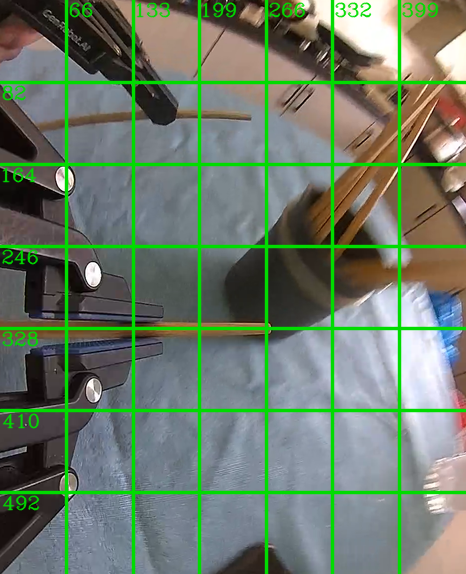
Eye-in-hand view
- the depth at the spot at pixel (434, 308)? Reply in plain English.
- The camera is separated from the spot at pixel (434, 308) by 74.1 cm.
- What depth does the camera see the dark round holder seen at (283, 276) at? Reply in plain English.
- The dark round holder seen at (283, 276) appears at a camera distance of 18.8 cm.
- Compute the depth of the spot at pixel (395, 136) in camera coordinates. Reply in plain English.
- Relative to the camera, the spot at pixel (395, 136) sits at a depth of 17.8 cm.
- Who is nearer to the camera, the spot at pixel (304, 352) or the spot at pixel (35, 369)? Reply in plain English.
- Between the spot at pixel (304, 352) and the spot at pixel (35, 369), the one that comes first in depth is the spot at pixel (35, 369).
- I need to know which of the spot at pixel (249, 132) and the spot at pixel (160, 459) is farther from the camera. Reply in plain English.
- Seen from the camera, of the spot at pixel (249, 132) and the spot at pixel (160, 459) the further one is the spot at pixel (249, 132).
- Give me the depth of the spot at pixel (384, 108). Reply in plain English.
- The distance from the camera to the spot at pixel (384, 108) is 118.2 cm.
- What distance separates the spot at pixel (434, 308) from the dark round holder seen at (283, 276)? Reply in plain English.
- The spot at pixel (434, 308) and the dark round holder seen at (283, 276) sit about 77.9 cm from each other.
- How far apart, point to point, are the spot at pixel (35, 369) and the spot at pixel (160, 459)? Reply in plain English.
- Going straight from the spot at pixel (35, 369) to the spot at pixel (160, 459) covers 12.5 cm.
